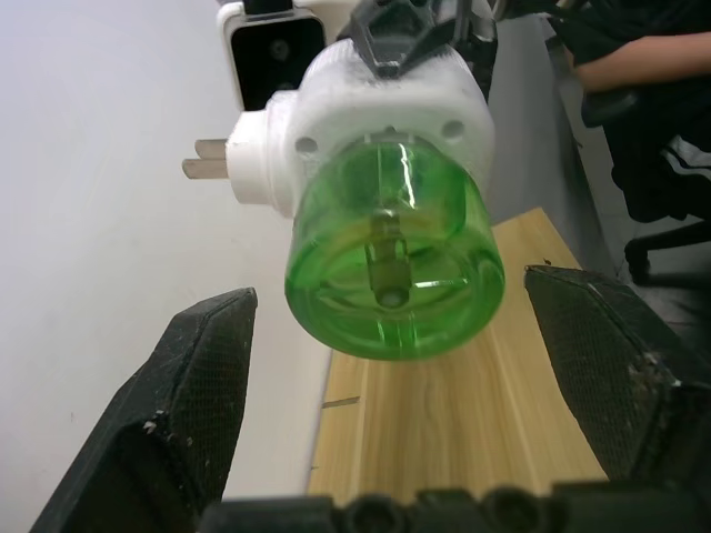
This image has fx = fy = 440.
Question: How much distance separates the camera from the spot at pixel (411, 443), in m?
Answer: 0.38 m

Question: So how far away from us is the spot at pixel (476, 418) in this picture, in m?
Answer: 0.36 m

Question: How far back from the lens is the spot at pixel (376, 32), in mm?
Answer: 110 mm

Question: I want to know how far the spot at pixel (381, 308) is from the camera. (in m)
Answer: 0.10 m

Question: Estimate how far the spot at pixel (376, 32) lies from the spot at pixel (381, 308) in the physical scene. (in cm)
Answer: 7 cm

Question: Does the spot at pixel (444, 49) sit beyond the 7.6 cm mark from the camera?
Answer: Yes

